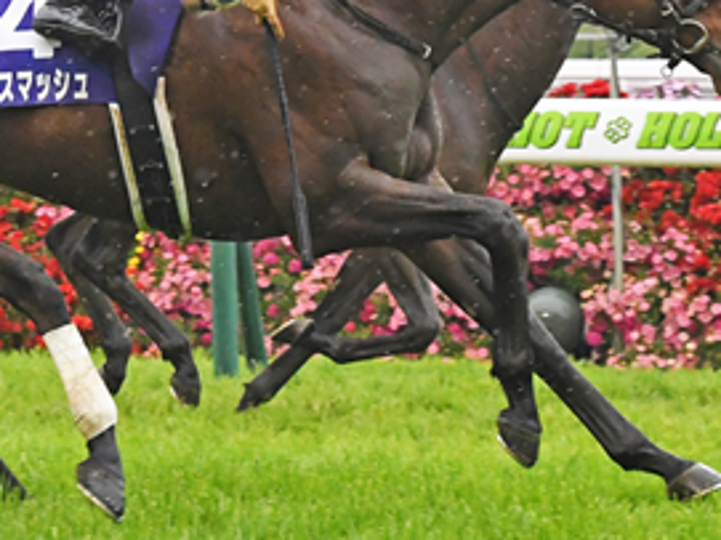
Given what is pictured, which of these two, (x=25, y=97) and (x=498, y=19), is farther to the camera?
(x=498, y=19)

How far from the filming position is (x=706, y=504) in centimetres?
1202

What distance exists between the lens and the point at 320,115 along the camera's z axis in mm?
12253

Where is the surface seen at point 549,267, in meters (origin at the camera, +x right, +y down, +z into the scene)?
(0.78, -0.01, 19.12)

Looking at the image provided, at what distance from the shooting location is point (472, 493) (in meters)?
12.4

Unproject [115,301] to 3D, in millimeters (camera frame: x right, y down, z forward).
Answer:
(-905, 119, 17021)

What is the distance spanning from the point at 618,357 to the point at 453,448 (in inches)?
180

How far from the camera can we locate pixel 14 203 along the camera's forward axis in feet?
63.8

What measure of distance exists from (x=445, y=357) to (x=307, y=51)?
23.0ft

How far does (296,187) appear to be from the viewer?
12092 mm

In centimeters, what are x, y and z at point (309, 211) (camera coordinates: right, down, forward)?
(-13, -16, 1221)

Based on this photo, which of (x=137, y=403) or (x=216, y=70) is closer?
(x=216, y=70)

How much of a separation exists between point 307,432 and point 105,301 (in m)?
0.85

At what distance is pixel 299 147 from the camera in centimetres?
1222

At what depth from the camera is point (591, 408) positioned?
12331mm

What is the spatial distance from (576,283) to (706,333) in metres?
0.68

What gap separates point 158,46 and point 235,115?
1.00 feet

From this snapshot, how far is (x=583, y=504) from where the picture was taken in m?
12.0

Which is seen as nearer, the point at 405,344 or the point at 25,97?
the point at 25,97

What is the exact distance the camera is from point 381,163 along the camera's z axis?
485 inches

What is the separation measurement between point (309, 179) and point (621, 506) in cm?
120
